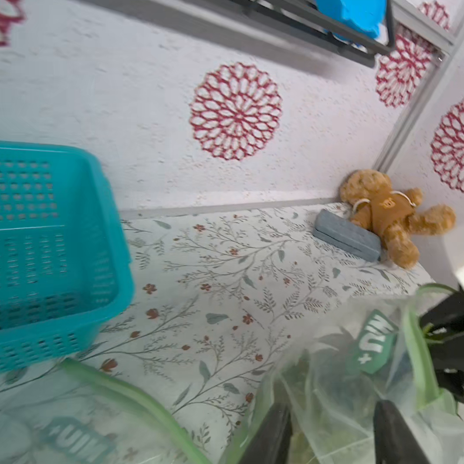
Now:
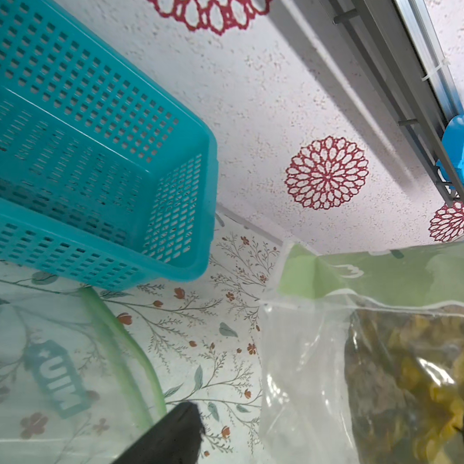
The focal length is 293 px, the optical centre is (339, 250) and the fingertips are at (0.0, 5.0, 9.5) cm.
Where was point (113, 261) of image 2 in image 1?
[49, 339]
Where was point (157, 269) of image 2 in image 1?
[98, 318]
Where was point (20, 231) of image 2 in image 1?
out of view
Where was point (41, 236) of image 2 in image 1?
out of view
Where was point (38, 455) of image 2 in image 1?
out of view
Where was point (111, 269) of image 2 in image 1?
[54, 345]
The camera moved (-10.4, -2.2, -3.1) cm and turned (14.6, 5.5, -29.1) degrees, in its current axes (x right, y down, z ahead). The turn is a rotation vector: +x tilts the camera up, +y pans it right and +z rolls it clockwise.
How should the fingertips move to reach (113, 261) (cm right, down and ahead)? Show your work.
In image 1: (49, 339)
Lens distortion: small
With the camera's turn undone = (49, 339) rotated by (-14.6, -5.5, 29.1) degrees = (-57, 245)
Shift in x = -57 - 113 = -170 px
Pixels from centre = -57 - 339 = -396 px
Depth = (focal length · move right - pixels from centre · move ahead) / shift = (293 · (-10.4) - (-396) · (-3.1)) / (-170) = (-3047.2 - 1227.6) / (-170) = -4274.8 / (-170) = 25.1 cm
Right of the camera = (x - centre x) · depth / focal length = (113 - 339) · 25.1 / 293 = -19.4 cm
Down from the camera = (y - centre y) · depth / focal length = (261 - 250) · 25.1 / 293 = 0.9 cm
Offset = (right, down, depth) - fingertips = (-19.4, 0.9, 25.1) - (0.0, 5.0, 9.5) = (-19.4, -4.1, 15.6) cm
Between the fingers? no
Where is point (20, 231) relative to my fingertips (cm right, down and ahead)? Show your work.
In image 1: out of view, so can't triangulate
Estimated depth ≈ 21.3 cm
Right of the camera = (x - centre x) · depth / focal length = (20 - 339) · 21.3 / 293 = -23.2 cm
Down from the camera = (y - centre y) · depth / focal length = (231 - 250) · 21.3 / 293 = -1.4 cm
Offset = (right, down, depth) - fingertips = (-23.2, -1.4, 21.3) - (0.0, 5.0, 9.5) = (-23.2, -6.4, 11.8) cm
Between the fingers? no
